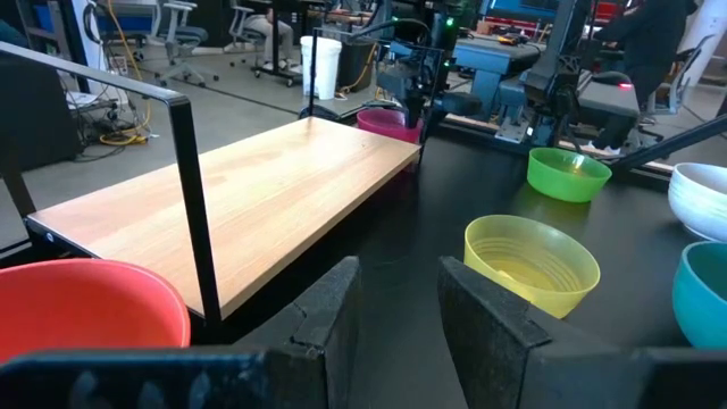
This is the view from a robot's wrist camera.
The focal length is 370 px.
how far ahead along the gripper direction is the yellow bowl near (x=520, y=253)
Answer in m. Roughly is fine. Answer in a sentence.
Moving straight along its axis, the tool tip reaches the level of the yellow bowl near (x=520, y=253) after 0.25 metres.

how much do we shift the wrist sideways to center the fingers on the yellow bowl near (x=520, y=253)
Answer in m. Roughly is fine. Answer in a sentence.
With respect to the gripper tips, the lateral displacement of the yellow bowl near (x=520, y=253) is 0.15 metres right.

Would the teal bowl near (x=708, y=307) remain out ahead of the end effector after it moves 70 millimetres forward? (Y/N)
Y

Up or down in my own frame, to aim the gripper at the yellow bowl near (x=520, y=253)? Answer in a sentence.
To aim directly at the yellow bowl near (x=520, y=253), the end effector must shift, in its own frame, down.

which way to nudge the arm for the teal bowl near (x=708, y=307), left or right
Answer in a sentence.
With the gripper as reference, the teal bowl near (x=708, y=307) sits to the right.

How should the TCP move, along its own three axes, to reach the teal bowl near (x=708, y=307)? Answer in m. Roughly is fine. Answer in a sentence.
The fingertips will meet the teal bowl near (x=708, y=307) after a gripper-frame move of 0.24 metres right, 0.10 metres down and 0.13 metres forward.

